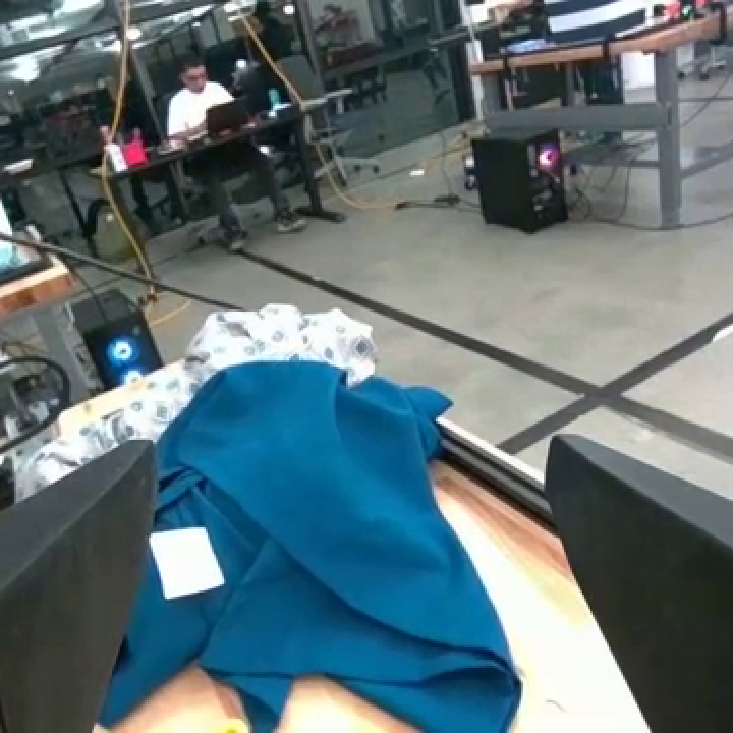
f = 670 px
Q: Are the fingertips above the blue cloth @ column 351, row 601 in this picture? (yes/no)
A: yes
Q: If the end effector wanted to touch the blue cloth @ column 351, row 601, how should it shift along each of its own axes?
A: right 2.0cm, down 23.8cm, forward 25.4cm
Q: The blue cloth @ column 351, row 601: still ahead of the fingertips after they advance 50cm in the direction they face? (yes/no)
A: no
